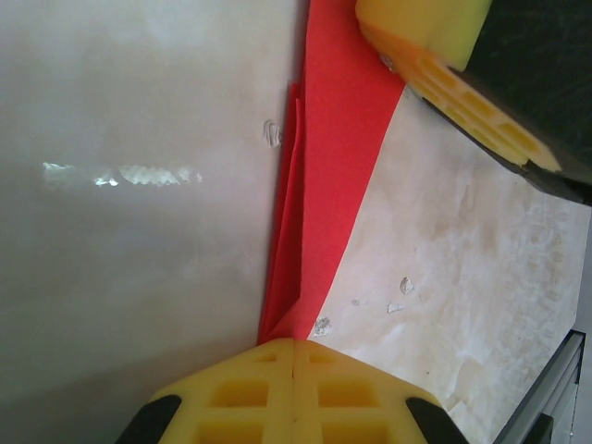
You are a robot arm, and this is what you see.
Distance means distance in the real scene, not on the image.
Straight-line distance, the spot at [258, 83] to the spot at [72, 333]: 0.06 m.
The spot at [245, 353] lies at roughly 0.08 m from the camera.
The camera sees the spot at [45, 381] at a depth of 0.06 m.
As far as I can tell, the spot at [235, 83] is 0.08 m from the camera.
From the viewpoint of this photo, the spot at [72, 333] is 0.06 m away.
The scene depth at the spot at [258, 83] is 0.08 m.
